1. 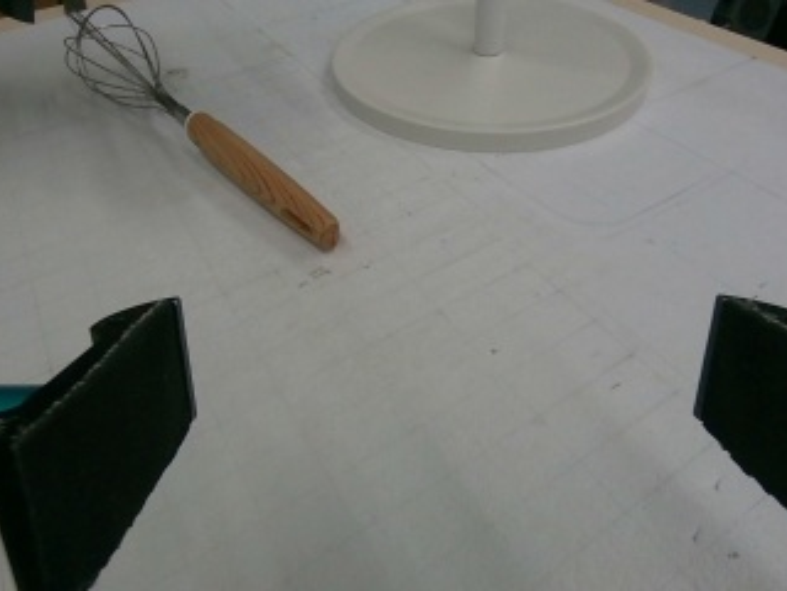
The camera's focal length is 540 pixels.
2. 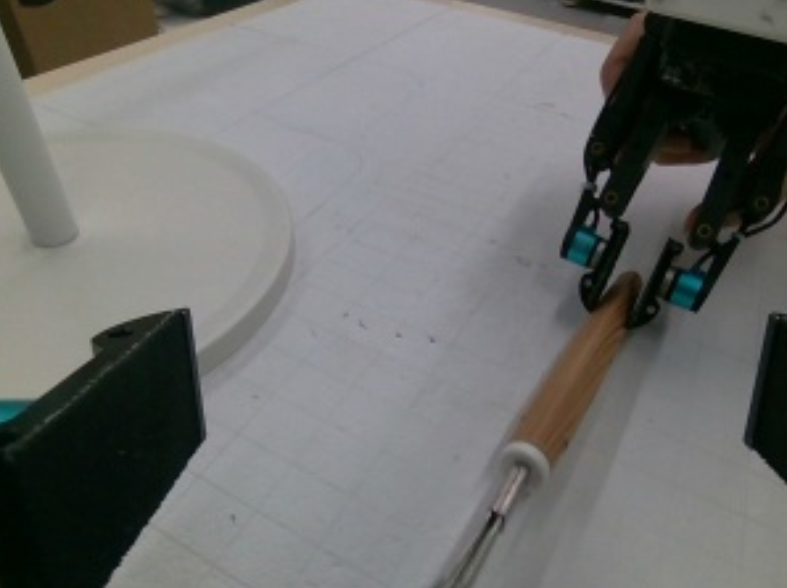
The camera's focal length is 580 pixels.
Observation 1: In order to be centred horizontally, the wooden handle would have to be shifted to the right.
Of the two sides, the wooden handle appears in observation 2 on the right.
